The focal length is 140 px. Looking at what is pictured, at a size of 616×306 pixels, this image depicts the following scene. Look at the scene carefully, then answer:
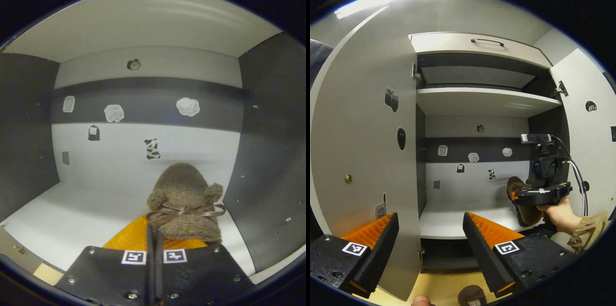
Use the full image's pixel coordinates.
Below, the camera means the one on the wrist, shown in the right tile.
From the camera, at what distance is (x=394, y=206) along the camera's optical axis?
16.7 cm

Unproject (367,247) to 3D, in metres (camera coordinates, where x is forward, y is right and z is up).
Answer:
(0.053, -0.058, -0.074)

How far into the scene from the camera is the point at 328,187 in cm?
5.5

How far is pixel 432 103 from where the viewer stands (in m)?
0.41

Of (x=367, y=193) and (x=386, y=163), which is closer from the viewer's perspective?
(x=367, y=193)

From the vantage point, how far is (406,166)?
22.7cm

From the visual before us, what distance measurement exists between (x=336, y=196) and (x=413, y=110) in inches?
10.18

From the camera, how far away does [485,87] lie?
587 millimetres

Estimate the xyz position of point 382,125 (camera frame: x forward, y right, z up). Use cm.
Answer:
(14.1, -9.7, 3.9)

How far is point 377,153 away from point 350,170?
0.05 m

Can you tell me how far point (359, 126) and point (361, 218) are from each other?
10.3 centimetres

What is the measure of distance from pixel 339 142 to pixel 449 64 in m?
0.51

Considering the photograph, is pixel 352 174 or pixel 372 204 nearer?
pixel 352 174

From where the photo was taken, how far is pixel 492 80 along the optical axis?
555 millimetres

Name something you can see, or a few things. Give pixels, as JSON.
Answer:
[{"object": "tan sleeve", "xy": [588, 231]}]

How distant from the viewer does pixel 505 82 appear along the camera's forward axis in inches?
22.34

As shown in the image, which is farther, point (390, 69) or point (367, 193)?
point (390, 69)

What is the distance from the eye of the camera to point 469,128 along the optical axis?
57.7 cm
